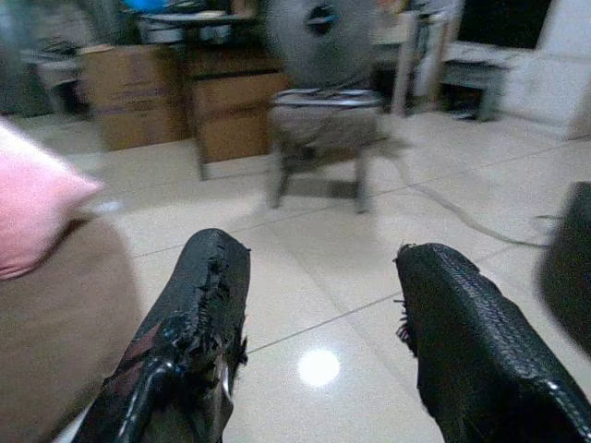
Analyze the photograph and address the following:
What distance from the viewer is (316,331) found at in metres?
1.019

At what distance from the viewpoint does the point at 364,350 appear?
970 mm

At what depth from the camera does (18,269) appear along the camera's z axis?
23.72 inches

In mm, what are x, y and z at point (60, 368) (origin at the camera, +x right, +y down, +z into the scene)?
(-309, 199, 500)

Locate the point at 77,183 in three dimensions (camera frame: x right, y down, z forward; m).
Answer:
(-0.419, -0.069, 0.729)

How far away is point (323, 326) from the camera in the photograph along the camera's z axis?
3.395ft

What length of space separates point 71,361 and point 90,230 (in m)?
0.324

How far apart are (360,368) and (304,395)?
156 mm

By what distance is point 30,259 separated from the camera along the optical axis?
0.618 m

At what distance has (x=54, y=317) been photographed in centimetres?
55.0

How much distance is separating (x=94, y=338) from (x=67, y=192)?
0.296 metres

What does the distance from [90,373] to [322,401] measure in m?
0.517

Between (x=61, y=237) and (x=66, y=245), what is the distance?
0.030m

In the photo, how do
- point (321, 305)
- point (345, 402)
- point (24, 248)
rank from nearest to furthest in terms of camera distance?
point (24, 248) → point (345, 402) → point (321, 305)

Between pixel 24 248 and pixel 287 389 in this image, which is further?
pixel 287 389

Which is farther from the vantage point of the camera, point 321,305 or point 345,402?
point 321,305

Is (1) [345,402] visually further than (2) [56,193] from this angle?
Yes

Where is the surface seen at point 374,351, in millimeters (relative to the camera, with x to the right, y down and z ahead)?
(207, 341, 967)

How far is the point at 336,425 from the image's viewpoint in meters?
0.809

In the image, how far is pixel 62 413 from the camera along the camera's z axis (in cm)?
48.3

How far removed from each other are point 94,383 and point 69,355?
58mm

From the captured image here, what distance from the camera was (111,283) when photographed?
25.51 inches

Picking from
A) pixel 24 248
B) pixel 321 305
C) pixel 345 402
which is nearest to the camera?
pixel 24 248
